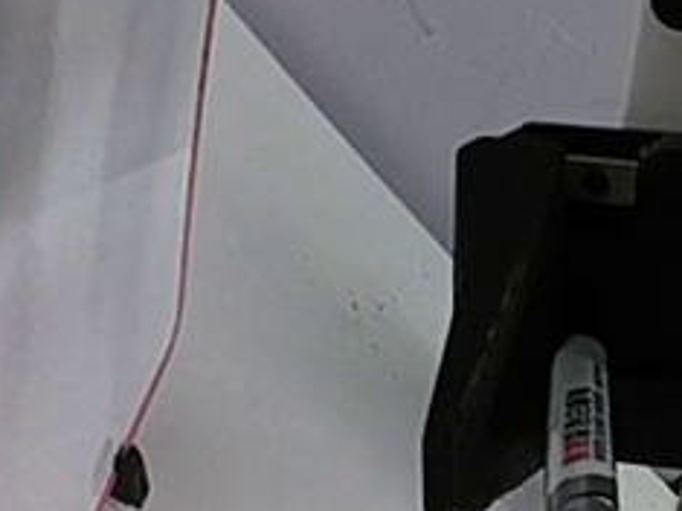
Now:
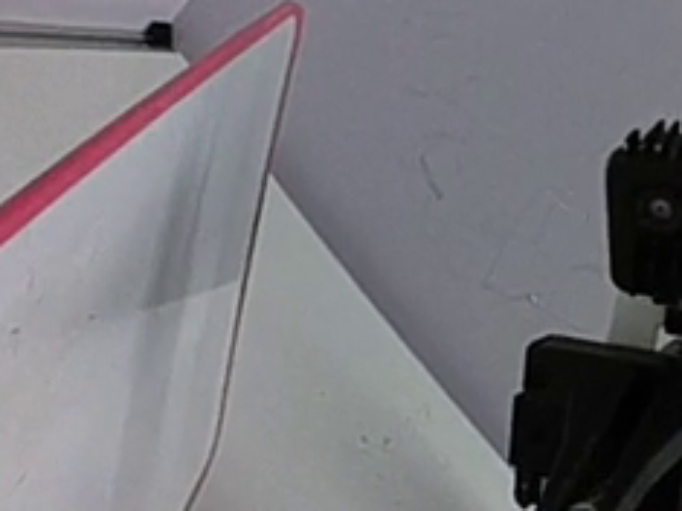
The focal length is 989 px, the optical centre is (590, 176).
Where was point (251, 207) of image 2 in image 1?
[195, 34]
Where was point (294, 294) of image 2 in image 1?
[268, 149]
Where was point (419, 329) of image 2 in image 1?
[410, 181]
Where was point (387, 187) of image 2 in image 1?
[368, 26]
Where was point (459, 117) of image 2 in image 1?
out of view
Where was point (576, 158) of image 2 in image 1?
out of view
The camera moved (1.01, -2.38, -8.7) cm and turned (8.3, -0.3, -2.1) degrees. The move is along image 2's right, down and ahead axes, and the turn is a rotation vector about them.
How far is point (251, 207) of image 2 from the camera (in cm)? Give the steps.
In image 1: (195, 34)
Lens distortion: too large to triangulate
Depth: about 47.2 cm
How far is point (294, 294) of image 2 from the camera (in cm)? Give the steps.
In image 1: (268, 149)
Lens distortion: too large to triangulate
Depth: about 78.3 cm
